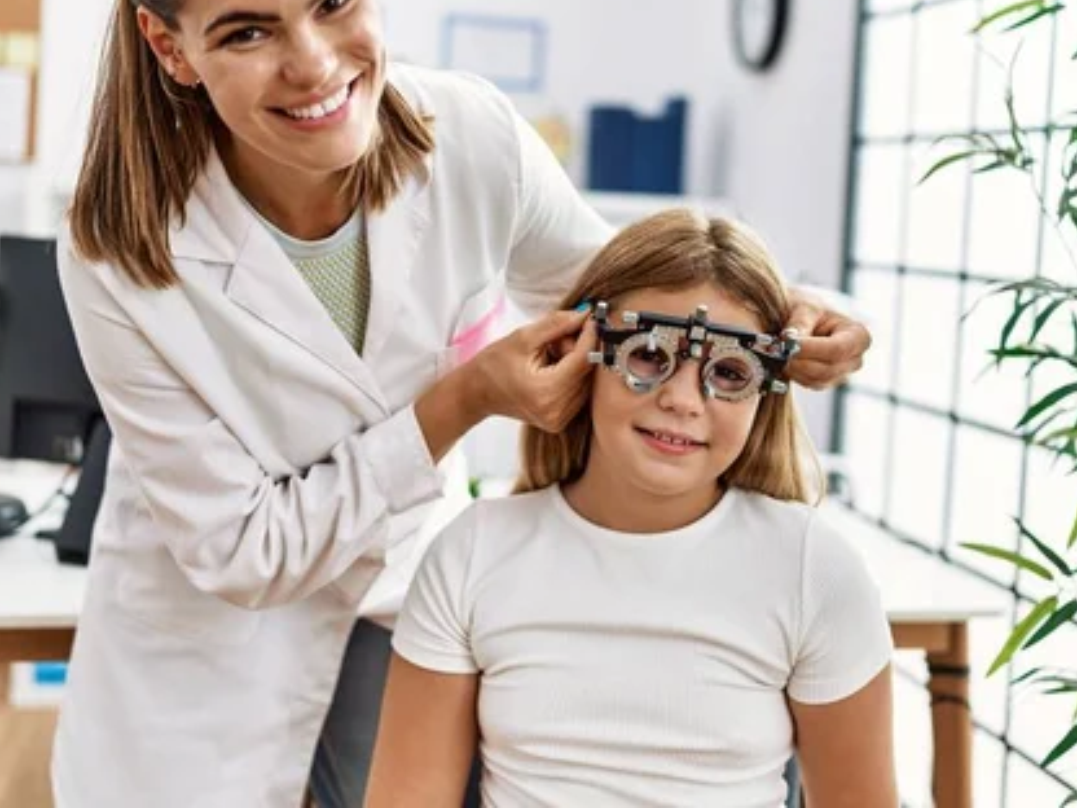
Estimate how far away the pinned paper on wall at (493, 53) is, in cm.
413.3
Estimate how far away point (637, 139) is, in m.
4.027
